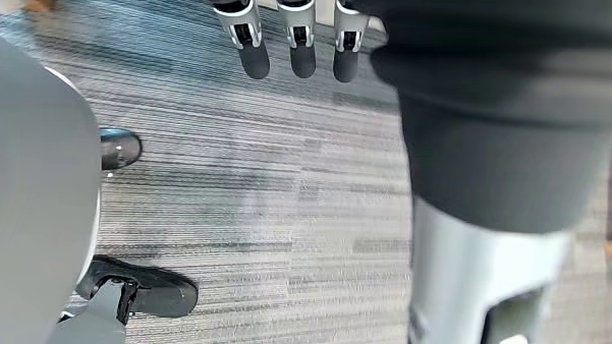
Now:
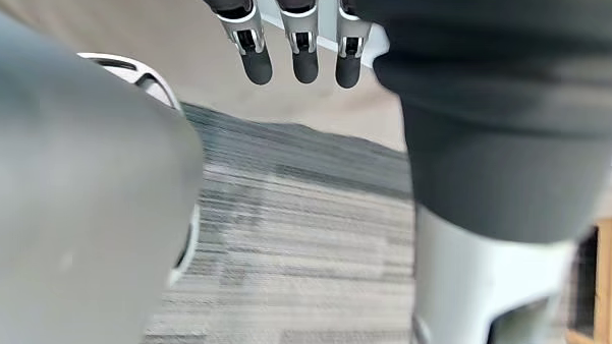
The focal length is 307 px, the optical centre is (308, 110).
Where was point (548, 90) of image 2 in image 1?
on the gripper
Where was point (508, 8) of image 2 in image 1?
on the gripper
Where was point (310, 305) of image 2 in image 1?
[382, 228]
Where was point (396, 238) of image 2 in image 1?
hidden
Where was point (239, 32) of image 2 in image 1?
on the gripper
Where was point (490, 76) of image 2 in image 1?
on the gripper
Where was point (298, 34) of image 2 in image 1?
on the gripper
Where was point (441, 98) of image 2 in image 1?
on the gripper
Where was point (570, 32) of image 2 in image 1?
on the gripper
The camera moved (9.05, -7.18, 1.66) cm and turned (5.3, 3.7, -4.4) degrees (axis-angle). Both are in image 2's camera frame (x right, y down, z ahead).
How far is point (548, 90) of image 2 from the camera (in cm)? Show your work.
Same point in image 1: it moves with the camera, so can't triangulate
Depth ≈ 4.9 cm
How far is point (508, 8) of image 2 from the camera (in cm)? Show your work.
Same point in image 1: it moves with the camera, so can't triangulate
Depth ≈ 4.6 cm
